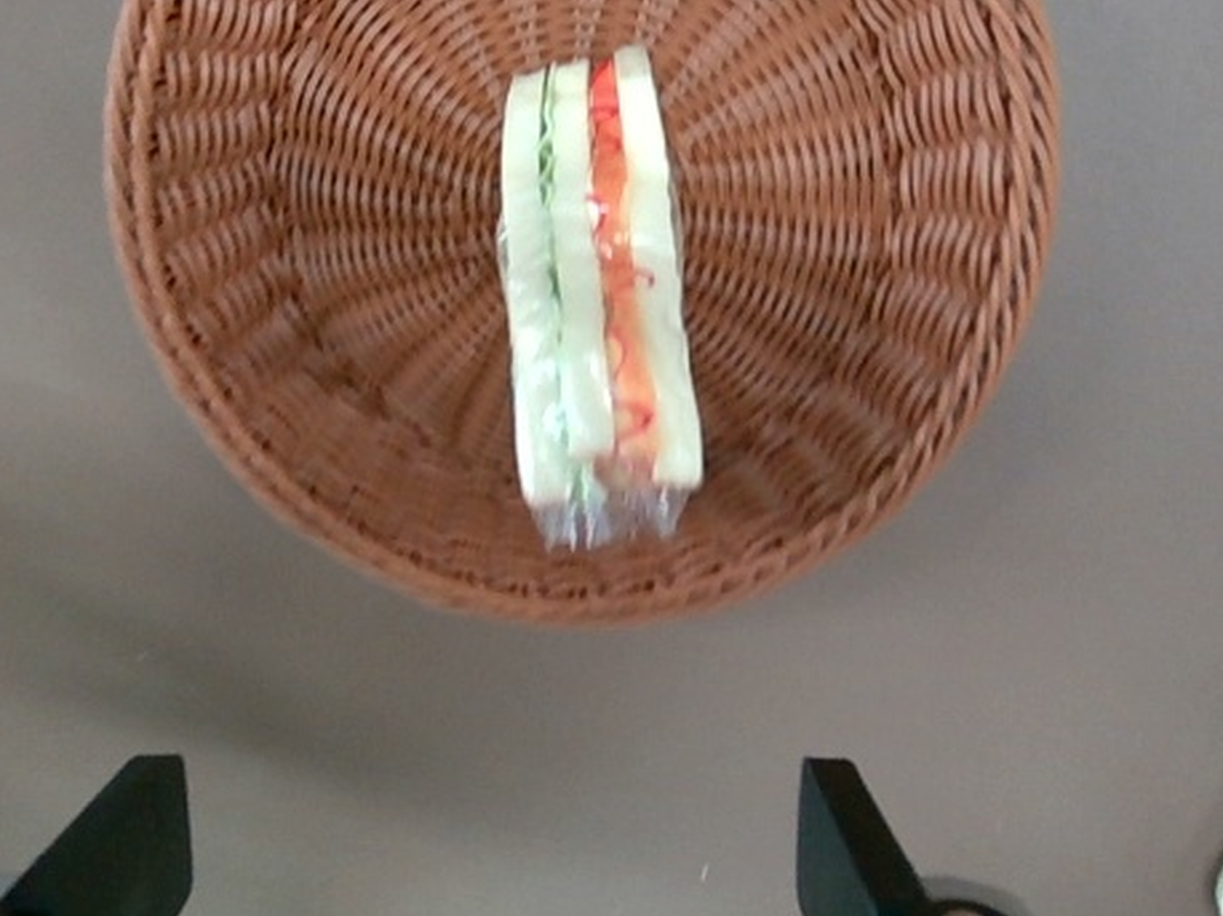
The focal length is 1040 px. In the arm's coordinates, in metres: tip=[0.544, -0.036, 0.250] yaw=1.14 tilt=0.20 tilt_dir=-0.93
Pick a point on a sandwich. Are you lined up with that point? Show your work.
Sandwich: at (594, 295)
Going straight down, the gripper lands at: (572, 491)
Error right in the picture ≈ 0.002 m
Error up in the picture ≈ 0.045 m
Picture right, in the arm's axes = (cos(yaw), sin(yaw)) = (cos(1.14), sin(1.14)) = (0.418, 0.909)
Picture up, in the arm's axes = (-sin(yaw), cos(yaw)) = (-0.909, 0.418)
Move = error right × picture right + error up × picture up = 0.002 × (0.418, 0.909) + 0.045 × (-0.909, 0.418) = (-0.040, 0.021) m
New position = tip + move = (0.544, -0.036) + (-0.040, 0.021) = (0.504, -0.015) m
Distance to move = √((-0.040)² + 0.021²) = 0.045 m
Lined up (within 0.02 m)? 0.045 ≥ 0.02, so no
